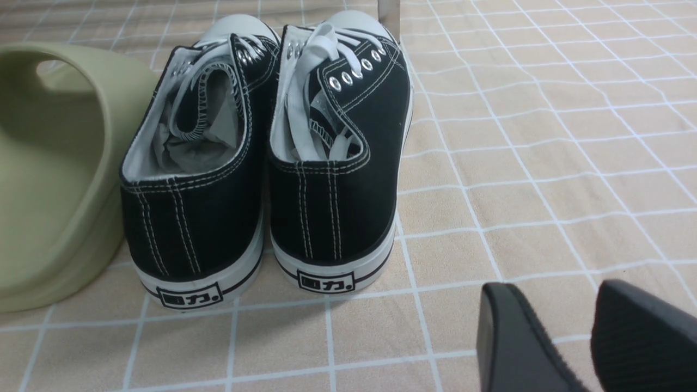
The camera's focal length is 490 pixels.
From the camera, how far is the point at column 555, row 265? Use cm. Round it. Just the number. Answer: 29
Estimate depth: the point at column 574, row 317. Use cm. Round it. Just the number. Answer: 26
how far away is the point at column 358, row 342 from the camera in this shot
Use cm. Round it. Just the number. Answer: 26
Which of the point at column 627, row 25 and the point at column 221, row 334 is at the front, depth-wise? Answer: point at column 221, row 334
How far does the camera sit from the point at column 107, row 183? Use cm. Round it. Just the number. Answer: 27
